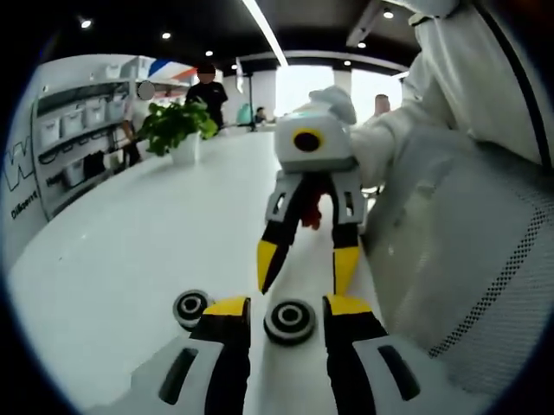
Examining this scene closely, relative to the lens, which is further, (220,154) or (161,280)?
(220,154)

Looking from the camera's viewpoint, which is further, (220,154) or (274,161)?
(220,154)

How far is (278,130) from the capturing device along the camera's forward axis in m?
0.152

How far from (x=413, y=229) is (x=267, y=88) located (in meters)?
5.404

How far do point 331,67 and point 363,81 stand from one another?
0.938 meters

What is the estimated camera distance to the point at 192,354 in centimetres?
5.1

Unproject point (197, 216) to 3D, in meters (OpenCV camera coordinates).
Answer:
(-0.155, 0.009, 0.311)

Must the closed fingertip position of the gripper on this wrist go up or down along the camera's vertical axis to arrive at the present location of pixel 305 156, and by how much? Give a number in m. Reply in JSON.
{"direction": "up", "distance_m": 0.110}

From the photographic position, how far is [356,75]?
3.742 meters

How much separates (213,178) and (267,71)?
5.220m

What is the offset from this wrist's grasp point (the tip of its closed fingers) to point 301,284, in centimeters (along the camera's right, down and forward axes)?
(1.6, 1.8, 6.9)

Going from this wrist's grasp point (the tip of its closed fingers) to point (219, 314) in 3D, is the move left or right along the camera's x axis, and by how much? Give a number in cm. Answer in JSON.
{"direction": "left", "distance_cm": 3.8}

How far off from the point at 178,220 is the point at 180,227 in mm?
25

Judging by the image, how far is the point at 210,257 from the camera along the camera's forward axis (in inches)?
8.67

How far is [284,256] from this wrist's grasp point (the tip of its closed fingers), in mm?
59

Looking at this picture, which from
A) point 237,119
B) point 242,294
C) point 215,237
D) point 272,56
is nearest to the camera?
point 242,294

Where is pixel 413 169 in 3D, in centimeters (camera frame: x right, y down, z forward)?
(17.6, -5.7, 19.8)

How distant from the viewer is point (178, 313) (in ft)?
0.412

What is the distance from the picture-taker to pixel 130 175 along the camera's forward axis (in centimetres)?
67.4

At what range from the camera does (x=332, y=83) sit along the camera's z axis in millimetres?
4029

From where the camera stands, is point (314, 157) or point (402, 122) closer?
point (314, 157)

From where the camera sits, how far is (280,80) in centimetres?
414.0

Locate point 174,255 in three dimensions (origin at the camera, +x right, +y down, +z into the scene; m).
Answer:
(-0.150, 0.061, 0.218)

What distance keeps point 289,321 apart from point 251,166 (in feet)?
1.703

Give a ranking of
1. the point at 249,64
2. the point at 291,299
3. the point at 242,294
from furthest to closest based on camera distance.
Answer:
1. the point at 249,64
2. the point at 242,294
3. the point at 291,299

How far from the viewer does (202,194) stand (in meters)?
0.397

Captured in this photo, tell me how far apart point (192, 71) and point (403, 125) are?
14.897ft
